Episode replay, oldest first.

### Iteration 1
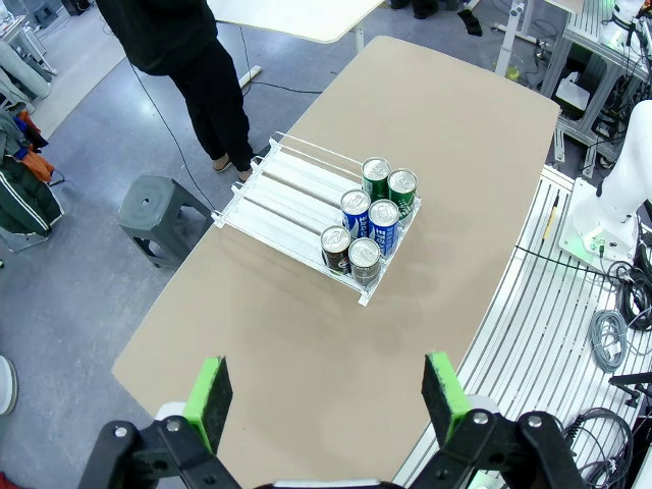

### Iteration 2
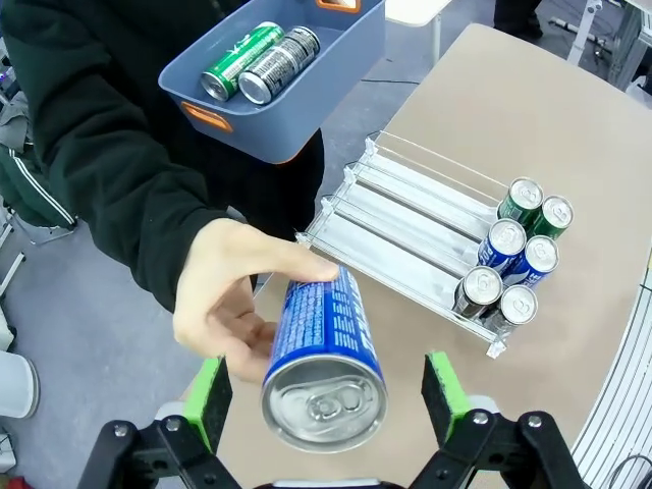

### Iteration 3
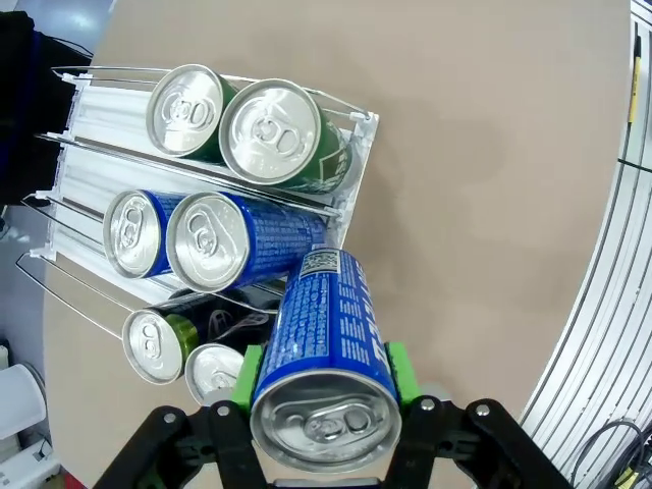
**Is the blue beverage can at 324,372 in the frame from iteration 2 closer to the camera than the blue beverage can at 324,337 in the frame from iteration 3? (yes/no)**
No.

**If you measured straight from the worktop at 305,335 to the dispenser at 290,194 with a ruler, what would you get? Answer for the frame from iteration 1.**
Roughly 31.1 centimeters.

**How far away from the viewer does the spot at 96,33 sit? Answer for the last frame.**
Roughly 139.8 centimeters.

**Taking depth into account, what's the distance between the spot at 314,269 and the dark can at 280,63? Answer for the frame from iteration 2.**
Roughly 31.1 centimeters.

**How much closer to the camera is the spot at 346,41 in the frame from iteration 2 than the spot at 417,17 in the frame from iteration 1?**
204.0 centimeters.

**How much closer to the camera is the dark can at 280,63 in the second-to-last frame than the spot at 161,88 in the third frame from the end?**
200.1 centimeters.

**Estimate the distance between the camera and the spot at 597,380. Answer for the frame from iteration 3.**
Roughly 38.7 centimeters.

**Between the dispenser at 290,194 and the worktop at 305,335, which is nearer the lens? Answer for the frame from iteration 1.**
The worktop.

